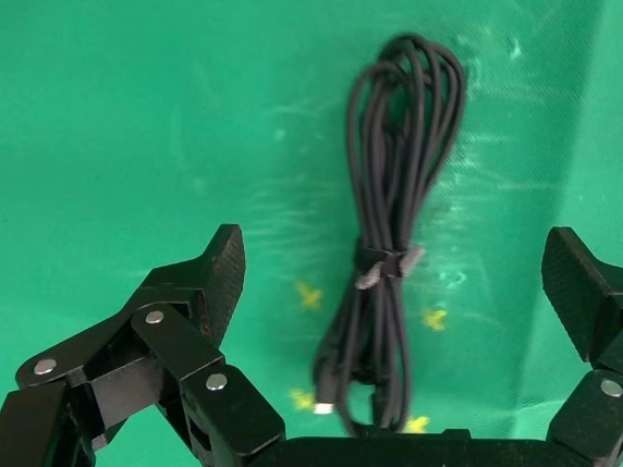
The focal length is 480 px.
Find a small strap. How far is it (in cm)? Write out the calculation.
Pixel: (378, 262)
Edge pixels: (355, 264), (412, 269)
Apparent span = sqrt((412 - 355)^2 + (269 - 264)^2) = 57 px
Real span: about 2.6 cm
Depth = focal length * real span / apparent span = 480 * 2.6 / 57 = 21.9 cm
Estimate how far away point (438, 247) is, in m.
0.224
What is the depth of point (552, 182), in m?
0.210
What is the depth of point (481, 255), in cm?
22.2
